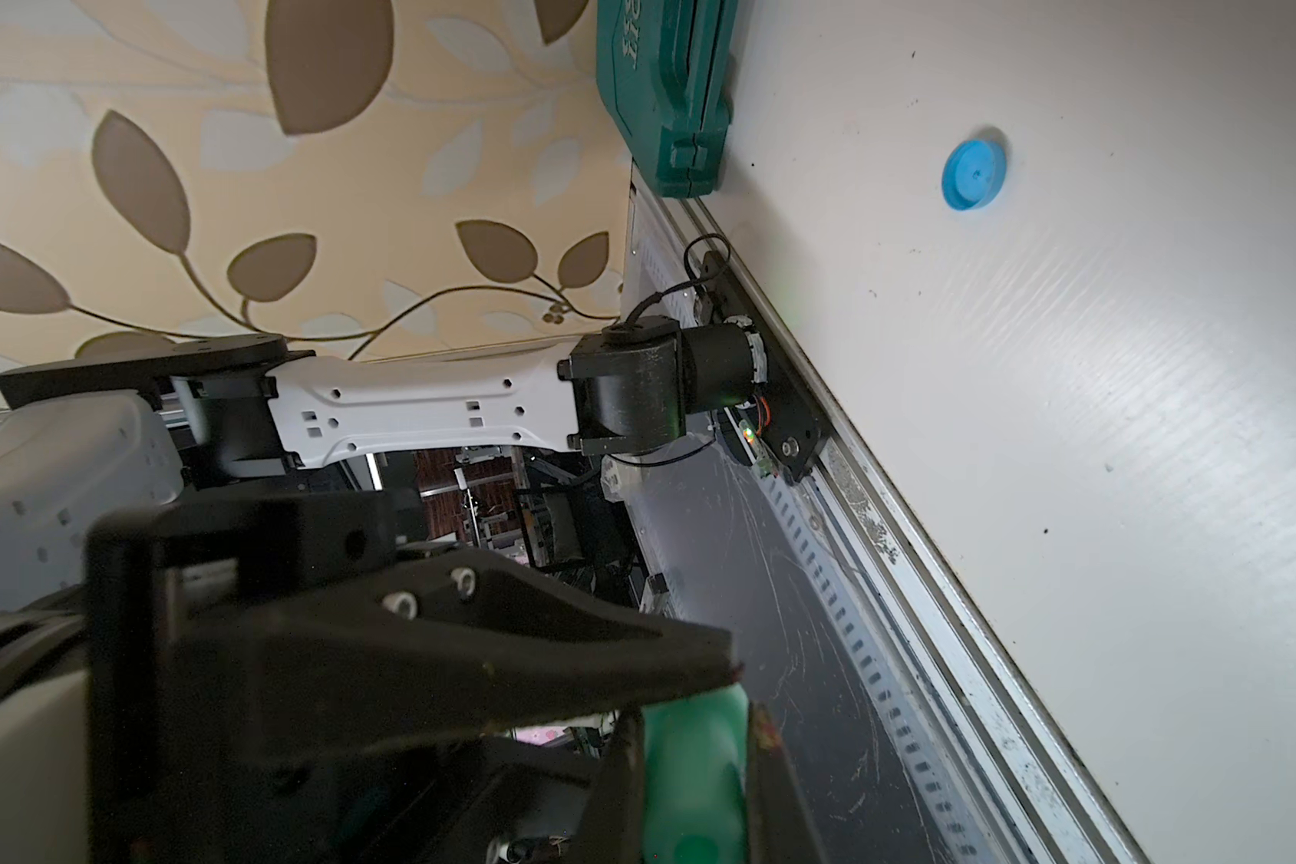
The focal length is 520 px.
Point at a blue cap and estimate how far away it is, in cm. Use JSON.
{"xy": [972, 174], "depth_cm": 21.2}
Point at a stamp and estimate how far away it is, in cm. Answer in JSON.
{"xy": [696, 788], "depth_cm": 8.2}
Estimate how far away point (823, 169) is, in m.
0.290
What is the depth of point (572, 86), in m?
0.503
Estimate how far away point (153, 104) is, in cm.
41.7
